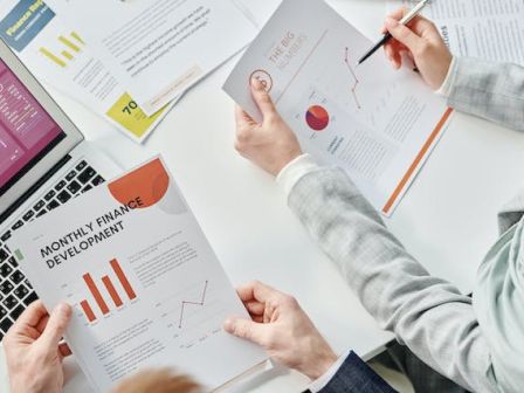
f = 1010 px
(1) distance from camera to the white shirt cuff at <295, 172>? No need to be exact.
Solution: approx. 5 feet
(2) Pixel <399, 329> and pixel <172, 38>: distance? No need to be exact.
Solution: approx. 2 feet
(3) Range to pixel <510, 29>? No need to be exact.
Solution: approx. 5 feet
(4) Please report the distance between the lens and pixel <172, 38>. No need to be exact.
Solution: approx. 5 feet
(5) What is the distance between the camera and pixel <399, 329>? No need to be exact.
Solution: approx. 4 feet
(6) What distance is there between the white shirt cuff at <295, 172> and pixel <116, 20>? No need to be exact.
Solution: approx. 1 foot
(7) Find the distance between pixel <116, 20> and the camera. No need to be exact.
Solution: approx. 5 feet
